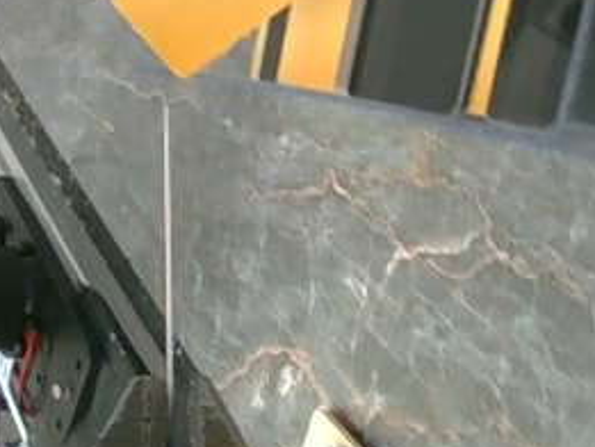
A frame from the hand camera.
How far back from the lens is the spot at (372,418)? Around 328 mm.
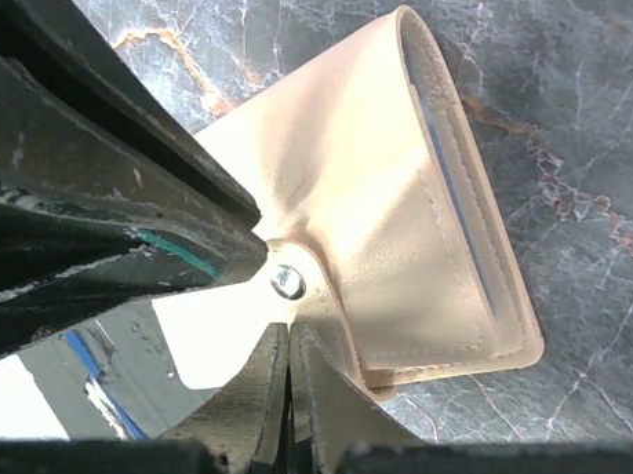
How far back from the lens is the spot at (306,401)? Around 91 mm.
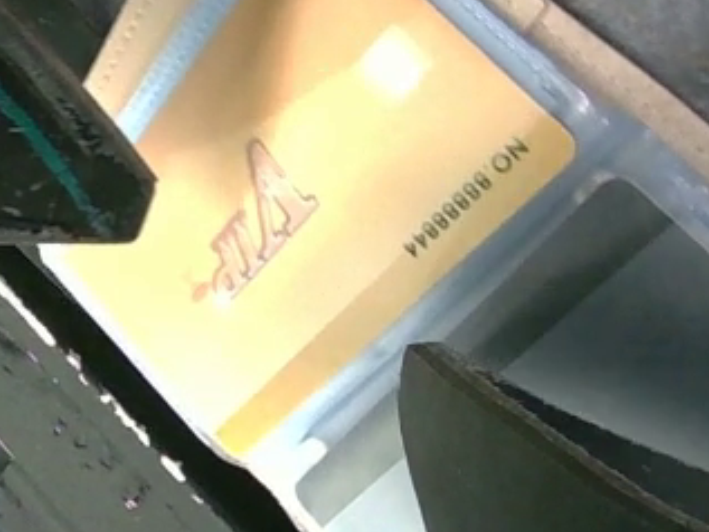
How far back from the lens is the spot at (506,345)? Around 164 mm.
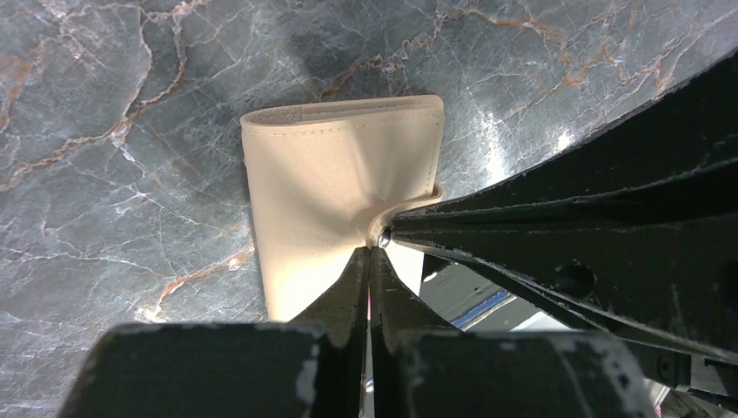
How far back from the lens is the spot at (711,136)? Around 64 mm.
